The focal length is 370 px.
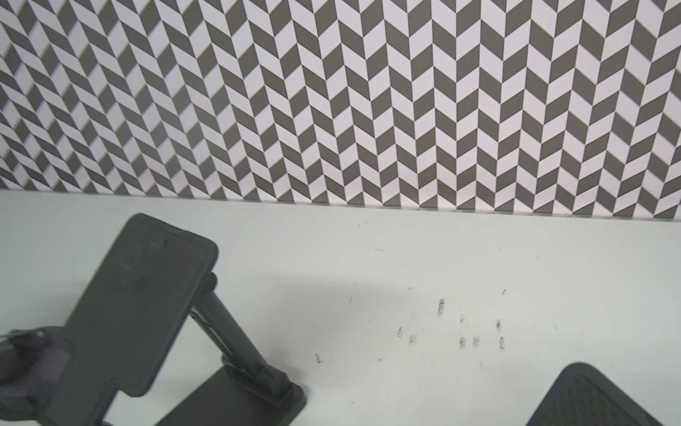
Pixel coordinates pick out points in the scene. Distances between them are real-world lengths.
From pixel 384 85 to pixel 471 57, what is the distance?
99mm

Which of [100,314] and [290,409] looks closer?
[100,314]

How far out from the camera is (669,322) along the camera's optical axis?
24.6cm

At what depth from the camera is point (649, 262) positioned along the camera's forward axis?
31.2 cm

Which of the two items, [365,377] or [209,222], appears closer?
[365,377]

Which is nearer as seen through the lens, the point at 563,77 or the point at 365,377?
the point at 365,377

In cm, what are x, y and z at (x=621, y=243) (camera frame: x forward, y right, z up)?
(34.4, 30.5, -2.8)

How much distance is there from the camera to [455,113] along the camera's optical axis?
411mm

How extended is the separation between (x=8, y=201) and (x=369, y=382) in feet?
1.891

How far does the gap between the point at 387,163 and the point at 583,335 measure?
28.9cm

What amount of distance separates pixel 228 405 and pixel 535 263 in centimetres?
29.1

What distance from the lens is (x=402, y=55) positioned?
406 mm

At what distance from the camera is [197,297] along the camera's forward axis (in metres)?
0.191

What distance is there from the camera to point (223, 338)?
0.234 meters

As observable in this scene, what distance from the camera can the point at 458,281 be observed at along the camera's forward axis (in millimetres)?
338

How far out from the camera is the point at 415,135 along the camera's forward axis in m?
0.437

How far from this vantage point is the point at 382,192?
18.92 inches

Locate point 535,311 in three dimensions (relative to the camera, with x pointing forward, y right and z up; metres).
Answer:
(0.284, 0.167, -0.079)

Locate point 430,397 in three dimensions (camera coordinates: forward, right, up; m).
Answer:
(0.238, 0.061, -0.119)

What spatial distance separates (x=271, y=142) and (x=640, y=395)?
459 millimetres

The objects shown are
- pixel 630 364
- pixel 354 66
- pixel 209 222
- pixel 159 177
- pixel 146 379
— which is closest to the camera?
pixel 146 379

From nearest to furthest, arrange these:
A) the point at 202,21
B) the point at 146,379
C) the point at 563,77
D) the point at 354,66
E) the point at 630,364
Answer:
the point at 146,379 < the point at 630,364 < the point at 563,77 < the point at 354,66 < the point at 202,21

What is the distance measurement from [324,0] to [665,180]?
0.416 m
